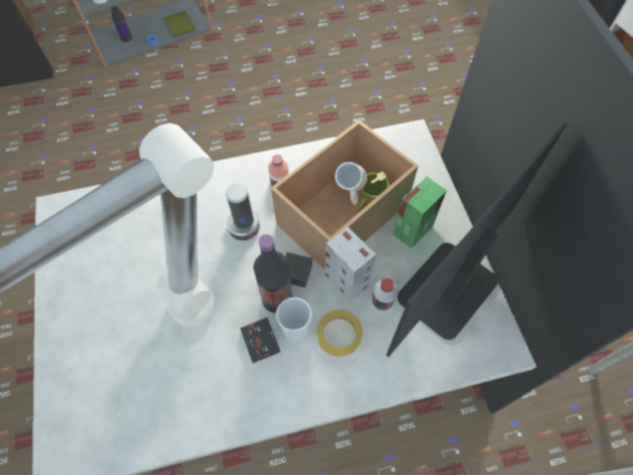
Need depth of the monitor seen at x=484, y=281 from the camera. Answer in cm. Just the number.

127

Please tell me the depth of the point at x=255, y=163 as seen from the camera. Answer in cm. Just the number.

146

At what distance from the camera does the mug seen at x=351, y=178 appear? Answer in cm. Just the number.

132

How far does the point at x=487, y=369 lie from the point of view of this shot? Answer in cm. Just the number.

118

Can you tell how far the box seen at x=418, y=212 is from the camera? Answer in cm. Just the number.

118

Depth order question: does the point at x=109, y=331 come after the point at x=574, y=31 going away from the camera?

yes

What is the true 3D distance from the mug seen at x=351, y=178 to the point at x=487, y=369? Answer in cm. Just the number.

56

